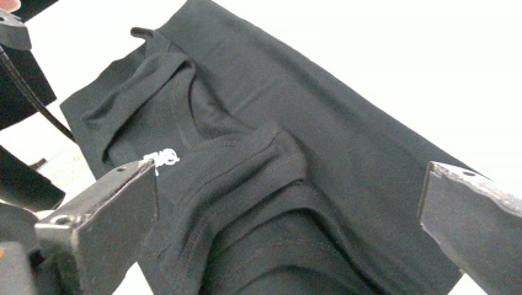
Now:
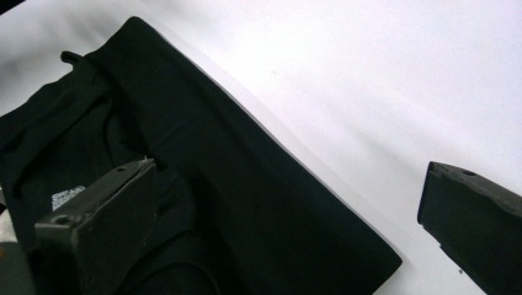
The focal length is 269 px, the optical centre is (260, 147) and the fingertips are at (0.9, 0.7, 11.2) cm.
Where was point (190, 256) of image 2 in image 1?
[306, 202]
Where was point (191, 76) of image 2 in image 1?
[264, 44]
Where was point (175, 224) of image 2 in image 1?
[285, 173]
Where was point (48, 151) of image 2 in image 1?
[136, 116]
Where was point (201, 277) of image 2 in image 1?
[315, 224]
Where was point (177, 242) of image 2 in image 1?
[287, 192]
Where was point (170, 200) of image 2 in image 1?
[274, 153]
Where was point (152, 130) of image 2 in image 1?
[231, 96]
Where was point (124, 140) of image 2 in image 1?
[212, 102]
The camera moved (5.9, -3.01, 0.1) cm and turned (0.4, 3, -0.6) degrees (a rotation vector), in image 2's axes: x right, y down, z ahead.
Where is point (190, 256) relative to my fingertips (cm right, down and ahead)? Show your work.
Match in image 1: (306, 202)
Lens distortion: small
Corrected for the turn = (306, 202) rotated by (-0.4, -3, 0.6) degrees = (291, 204)
Parallax in x = 291 - 190 = 101 px
Pixels from centre = 291 - 260 = 31 px
Depth = (focal length × move right - pixels from centre × move ahead) / parallax = (269 × 5.9 - 31 × 0.1) / 101 = (1587.1 - 3.1) / 101 = 1584 / 101 = 15.7 cm
Right of the camera = (x - centre x) × depth / focal length = (190 - 260) × 15.7 / 269 = -4.1 cm
Down from the camera = (y - centre y) × depth / focal length = (256 - 147) × 15.7 / 269 = 6.4 cm
Offset = (right, down, depth) - fingertips = (-4.1, 6.4, 15.7) - (0.9, 0.7, 11.2) = (-5.0, 5.7, 4.5) cm
Would the fingertips close on that exact spot? no
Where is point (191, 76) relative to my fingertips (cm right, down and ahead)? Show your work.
Match in image 1: (264, 44)
Lens distortion: small
Corrected for the turn = (264, 44) rotated by (-0.4, -3, 0.6) degrees = (251, 46)
Parallax in x = 251 - 191 = 60 px
Pixels from centre = 251 - 260 = -9 px
Depth = (focal length × move right - pixels from centre × move ahead) / parallax = (269 × 5.9 - (-9) × 0.1) / 60 = (1587.1 - (-0.9)) / 60 = 1588 / 60 = 26.5 cm
Right of the camera = (x - centre x) × depth / focal length = (191 - 260) × 26.5 / 269 = -6.8 cm
Down from the camera = (y - centre y) × depth / focal length = (76 - 147) × 26.5 / 269 = -7.0 cm
Offset = (right, down, depth) - fingertips = (-6.8, -7.0, 26.5) - (0.9, 0.7, 11.2) = (-7.7, -7.7, 15.3) cm
Would the fingertips close on that exact spot? no
